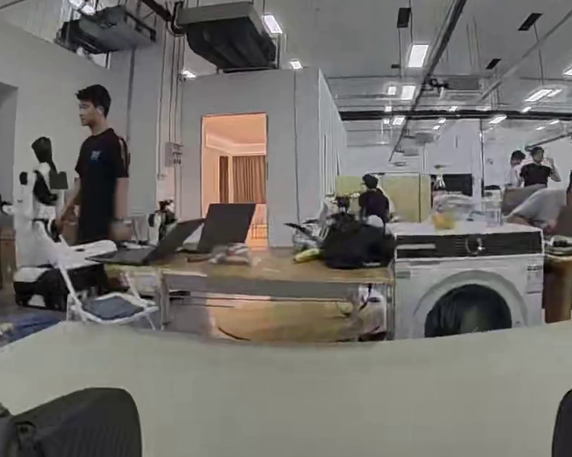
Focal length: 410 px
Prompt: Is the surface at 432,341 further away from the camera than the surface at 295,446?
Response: yes

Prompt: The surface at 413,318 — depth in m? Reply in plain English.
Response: The z-distance from the camera to the surface at 413,318 is 1.49 m.

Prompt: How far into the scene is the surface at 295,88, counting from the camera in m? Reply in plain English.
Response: The camera sees the surface at 295,88 at a depth of 6.45 m.

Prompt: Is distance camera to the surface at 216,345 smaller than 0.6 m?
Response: no

